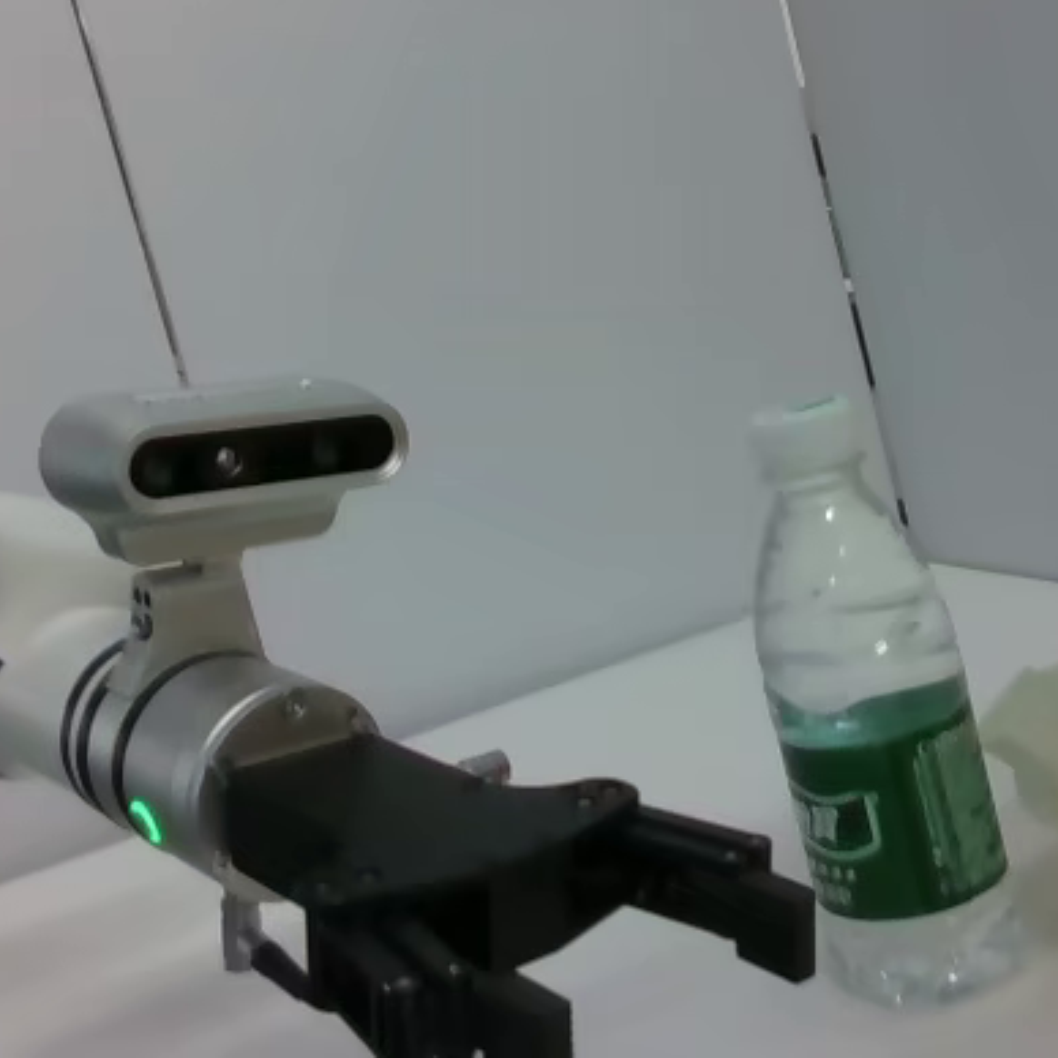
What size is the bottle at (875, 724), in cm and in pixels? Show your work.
Real span ≈ 18.0 cm
Edge pixels: (806, 408), (935, 1000)
Span in pixels = sqrt((935 - 806)^2 + (1000 - 408)^2) = 606 px
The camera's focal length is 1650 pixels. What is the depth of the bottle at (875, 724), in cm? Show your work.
Distance = focal length * real span / span in pixels = 1650 * 18.0 / 606 = 49.0 cm
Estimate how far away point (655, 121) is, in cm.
97.8
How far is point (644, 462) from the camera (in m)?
0.987
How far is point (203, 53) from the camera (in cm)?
88.2
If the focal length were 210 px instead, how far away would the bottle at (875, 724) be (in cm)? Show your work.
Distance = focal length * real span / span in pixels = 210 * 18.0 / 606 = 6.2 cm
